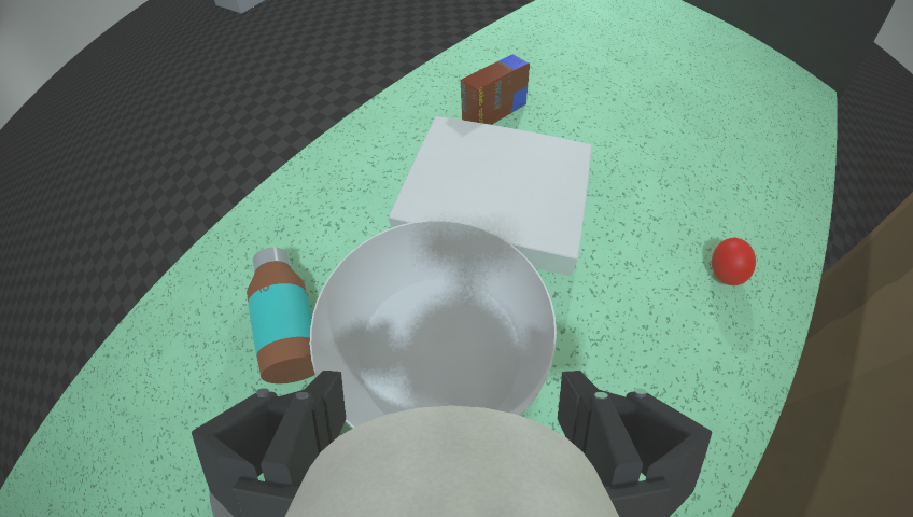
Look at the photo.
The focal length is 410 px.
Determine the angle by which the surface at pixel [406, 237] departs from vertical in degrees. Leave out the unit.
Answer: 5
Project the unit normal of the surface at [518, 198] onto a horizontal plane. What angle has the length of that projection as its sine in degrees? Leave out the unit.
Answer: 0
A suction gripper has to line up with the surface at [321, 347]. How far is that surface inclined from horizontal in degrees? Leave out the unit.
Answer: 85
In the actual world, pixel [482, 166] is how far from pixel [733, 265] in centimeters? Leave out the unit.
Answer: 22
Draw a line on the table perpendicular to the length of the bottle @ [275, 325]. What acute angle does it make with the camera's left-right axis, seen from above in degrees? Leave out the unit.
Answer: 17
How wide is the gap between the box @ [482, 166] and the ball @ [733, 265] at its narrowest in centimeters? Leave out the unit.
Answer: 12
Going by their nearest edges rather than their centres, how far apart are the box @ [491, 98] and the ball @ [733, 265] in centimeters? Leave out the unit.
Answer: 24
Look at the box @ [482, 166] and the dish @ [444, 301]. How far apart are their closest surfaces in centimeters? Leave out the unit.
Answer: 2
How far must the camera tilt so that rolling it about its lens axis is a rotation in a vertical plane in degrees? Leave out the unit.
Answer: 60
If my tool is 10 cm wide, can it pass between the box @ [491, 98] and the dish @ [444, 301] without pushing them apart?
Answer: yes
